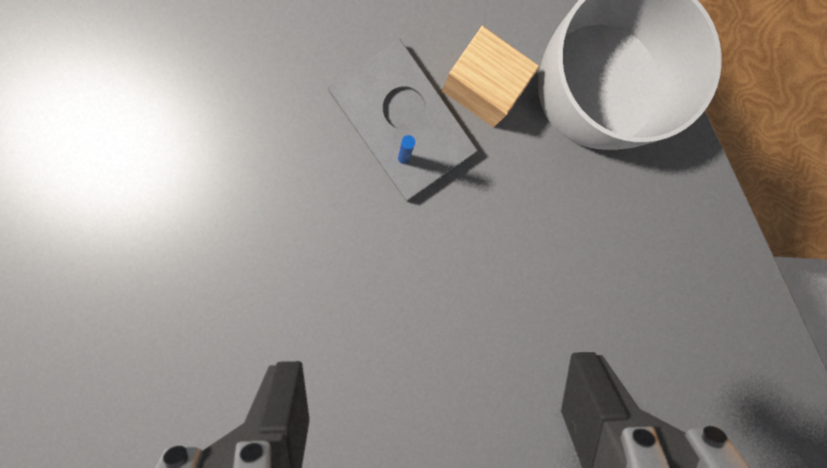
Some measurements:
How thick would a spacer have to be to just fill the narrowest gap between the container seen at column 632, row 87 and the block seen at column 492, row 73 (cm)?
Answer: 0.5
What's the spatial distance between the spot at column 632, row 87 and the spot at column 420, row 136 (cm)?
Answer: 13.4
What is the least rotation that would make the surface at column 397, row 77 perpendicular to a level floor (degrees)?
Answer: 90
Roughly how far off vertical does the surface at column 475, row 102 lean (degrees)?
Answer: 0
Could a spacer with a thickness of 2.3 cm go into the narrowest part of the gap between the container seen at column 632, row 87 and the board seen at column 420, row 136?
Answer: Yes.
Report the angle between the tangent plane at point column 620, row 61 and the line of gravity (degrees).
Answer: 90
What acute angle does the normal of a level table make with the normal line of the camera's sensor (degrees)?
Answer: 4
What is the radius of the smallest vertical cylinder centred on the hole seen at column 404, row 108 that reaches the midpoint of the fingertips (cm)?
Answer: 11.3
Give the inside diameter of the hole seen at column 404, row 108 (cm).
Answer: 2.5
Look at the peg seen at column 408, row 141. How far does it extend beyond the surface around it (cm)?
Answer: 5.3
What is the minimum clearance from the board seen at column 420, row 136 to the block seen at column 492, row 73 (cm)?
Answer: 0.5
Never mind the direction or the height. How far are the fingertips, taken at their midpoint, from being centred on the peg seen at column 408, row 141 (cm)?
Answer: 8.4
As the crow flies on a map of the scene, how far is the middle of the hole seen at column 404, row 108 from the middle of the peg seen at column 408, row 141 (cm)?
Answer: 2.9
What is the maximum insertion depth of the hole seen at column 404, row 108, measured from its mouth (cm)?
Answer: 0.5
